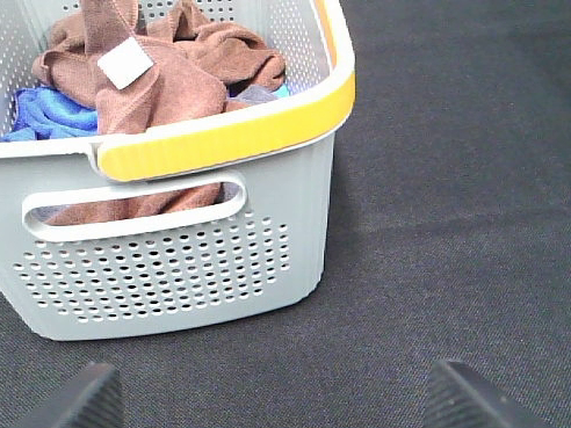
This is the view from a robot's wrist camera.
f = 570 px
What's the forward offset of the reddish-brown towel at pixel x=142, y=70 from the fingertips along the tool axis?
37.2 cm
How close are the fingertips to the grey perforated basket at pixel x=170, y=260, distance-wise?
24.8 cm
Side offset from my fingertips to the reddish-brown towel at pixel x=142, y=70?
left: 9.6 cm
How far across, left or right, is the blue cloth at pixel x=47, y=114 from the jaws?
left: 18.1 cm
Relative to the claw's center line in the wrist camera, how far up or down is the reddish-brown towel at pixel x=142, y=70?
up: 4.6 cm
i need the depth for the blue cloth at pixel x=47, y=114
48.0 cm
